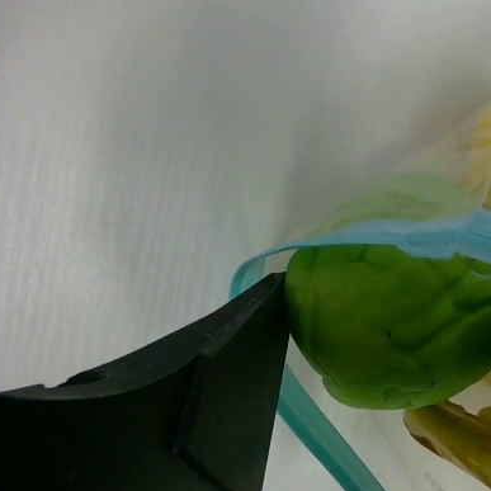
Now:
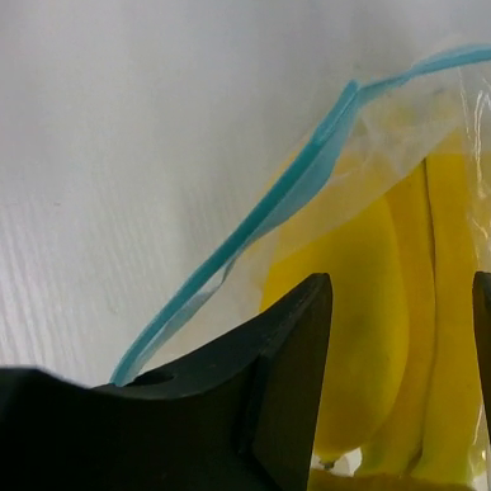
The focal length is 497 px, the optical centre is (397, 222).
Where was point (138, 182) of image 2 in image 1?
[67, 301]
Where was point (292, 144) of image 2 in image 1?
hidden
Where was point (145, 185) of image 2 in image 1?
[73, 308]
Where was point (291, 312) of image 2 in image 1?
on the gripper
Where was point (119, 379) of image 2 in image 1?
on the gripper
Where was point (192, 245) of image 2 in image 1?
hidden
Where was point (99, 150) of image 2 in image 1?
[32, 247]
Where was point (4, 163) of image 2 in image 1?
out of view
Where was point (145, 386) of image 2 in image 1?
on the gripper
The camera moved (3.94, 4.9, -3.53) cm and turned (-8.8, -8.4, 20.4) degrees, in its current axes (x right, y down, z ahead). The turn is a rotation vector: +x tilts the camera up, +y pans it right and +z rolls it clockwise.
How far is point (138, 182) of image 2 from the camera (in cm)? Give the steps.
In image 1: (67, 301)
Lens distortion: too large to triangulate
Depth by eye ≈ 21.1 cm
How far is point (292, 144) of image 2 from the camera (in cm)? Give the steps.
In image 1: hidden, so can't triangulate
Depth by eye ≈ 22.7 cm
